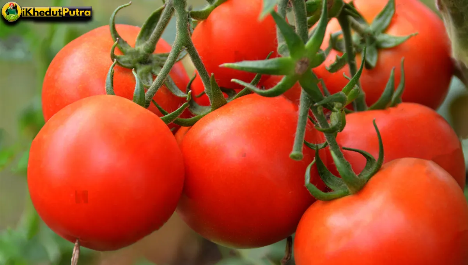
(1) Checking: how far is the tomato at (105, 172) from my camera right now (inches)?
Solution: Somewhere near 10.7 inches.
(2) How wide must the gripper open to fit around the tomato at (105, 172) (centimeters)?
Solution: 6.8 centimeters, roughly.
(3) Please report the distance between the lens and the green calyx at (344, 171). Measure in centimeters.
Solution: Close to 28.4 centimeters.
